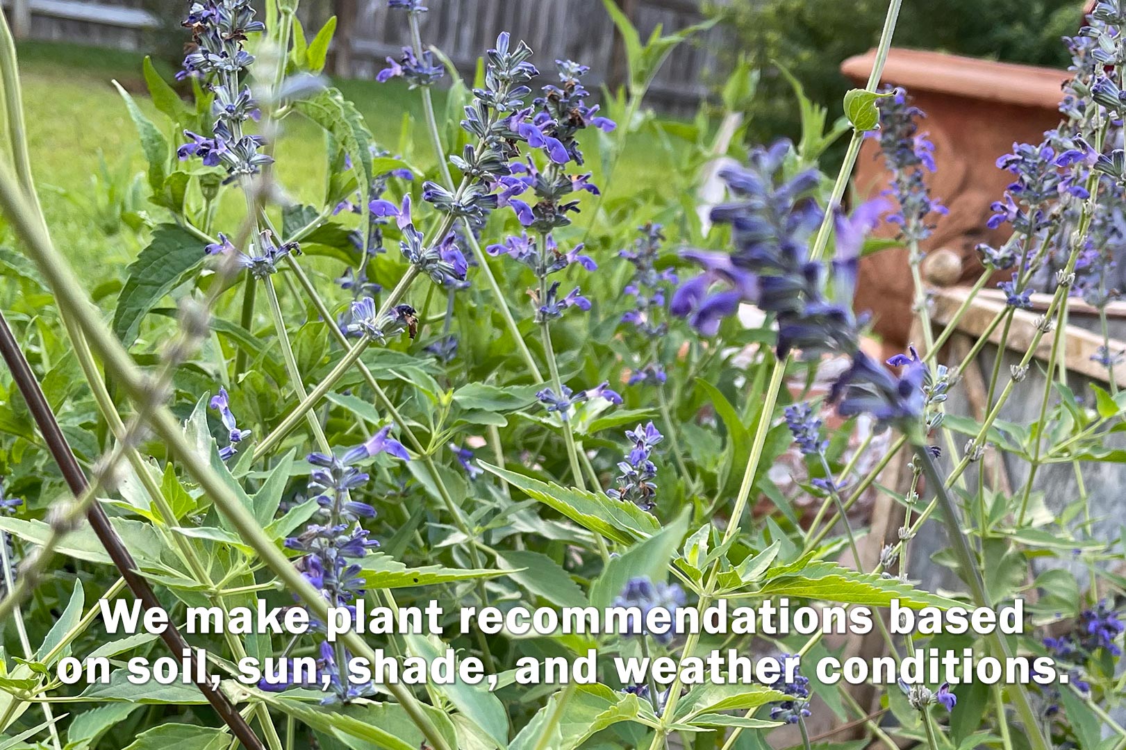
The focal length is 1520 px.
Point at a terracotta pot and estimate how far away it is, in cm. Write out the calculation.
Location: (961, 161)
Endpoints: (879, 335), (992, 62)
Span in pixels = sqrt((992 - 879)**2 + (335 - 62)**2) = 295 px
Physical span ~ 34.6 cm
Distance from the camera = focal length * physical span / span in pixels = 1520 * 34.6 / 295 = 178.3 cm
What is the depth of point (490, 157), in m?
0.90
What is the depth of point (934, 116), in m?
1.82
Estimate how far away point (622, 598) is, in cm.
69.8
